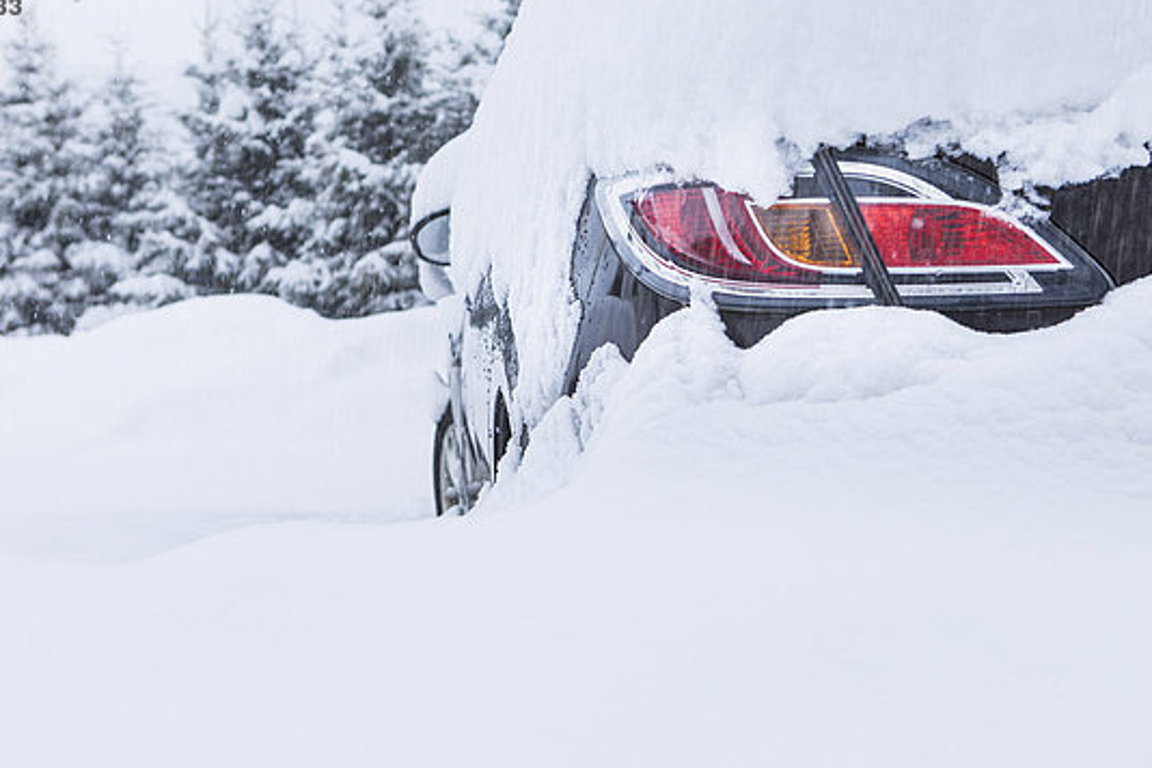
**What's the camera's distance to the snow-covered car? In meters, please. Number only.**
2.80

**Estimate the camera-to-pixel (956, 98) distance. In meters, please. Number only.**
2.69

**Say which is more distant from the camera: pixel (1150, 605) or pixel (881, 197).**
pixel (881, 197)

